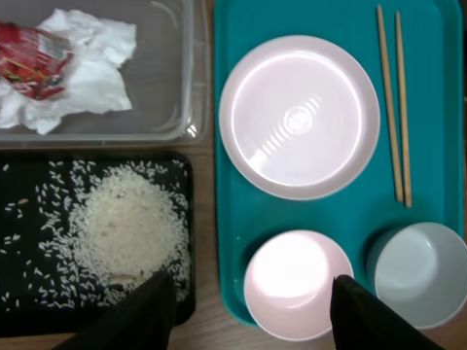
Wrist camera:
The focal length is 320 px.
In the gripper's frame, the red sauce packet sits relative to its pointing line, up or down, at 0.045m up.
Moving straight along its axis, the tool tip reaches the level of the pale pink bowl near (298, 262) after 0.222m.
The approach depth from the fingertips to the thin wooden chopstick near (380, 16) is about 0.360m.
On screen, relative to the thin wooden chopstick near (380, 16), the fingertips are lower.
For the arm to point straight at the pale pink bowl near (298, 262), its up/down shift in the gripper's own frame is 0.185m down.
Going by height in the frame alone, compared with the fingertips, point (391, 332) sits lower.
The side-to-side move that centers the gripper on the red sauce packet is 0.220m to the left.
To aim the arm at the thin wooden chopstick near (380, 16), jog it 0.154m to the right and 0.079m up.
